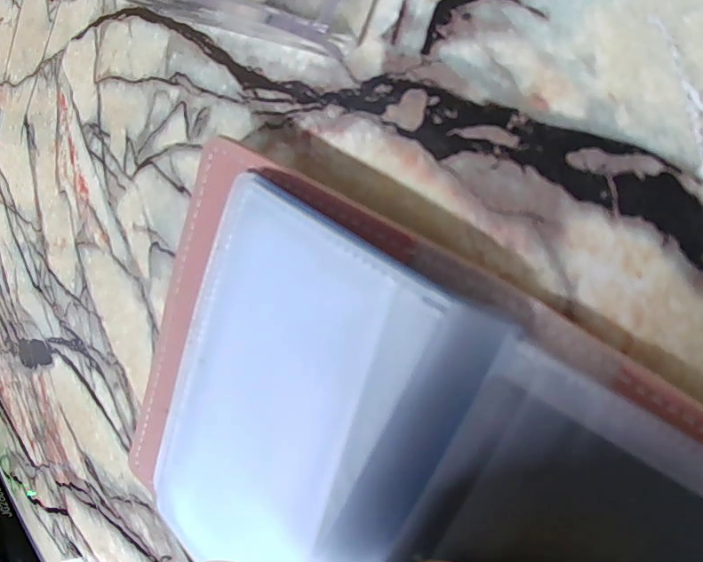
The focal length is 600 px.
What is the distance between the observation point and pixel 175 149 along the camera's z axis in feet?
0.551

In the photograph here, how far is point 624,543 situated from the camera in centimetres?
7.4

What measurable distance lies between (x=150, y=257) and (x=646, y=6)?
0.150 metres

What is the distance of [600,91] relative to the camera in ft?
0.290

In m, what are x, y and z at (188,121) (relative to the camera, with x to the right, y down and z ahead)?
(-0.047, -0.046, 0.163)

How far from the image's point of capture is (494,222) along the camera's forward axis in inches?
4.02

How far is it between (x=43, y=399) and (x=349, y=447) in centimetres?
19.8

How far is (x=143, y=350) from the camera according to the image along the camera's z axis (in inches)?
7.05

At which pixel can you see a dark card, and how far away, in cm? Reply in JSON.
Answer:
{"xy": [602, 515], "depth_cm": 7.7}

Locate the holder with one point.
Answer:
[184, 318]

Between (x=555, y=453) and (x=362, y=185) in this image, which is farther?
(x=362, y=185)

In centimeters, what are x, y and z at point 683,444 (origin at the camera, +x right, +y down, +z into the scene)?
(4.6, 2.3, 7.1)

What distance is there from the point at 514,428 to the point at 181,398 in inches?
3.42

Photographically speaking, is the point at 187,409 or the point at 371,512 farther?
the point at 187,409

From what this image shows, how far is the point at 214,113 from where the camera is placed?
156 millimetres

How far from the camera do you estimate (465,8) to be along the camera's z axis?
105 mm

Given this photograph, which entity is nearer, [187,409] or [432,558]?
[432,558]

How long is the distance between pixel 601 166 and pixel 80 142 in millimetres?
198

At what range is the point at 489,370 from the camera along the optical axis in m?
0.091
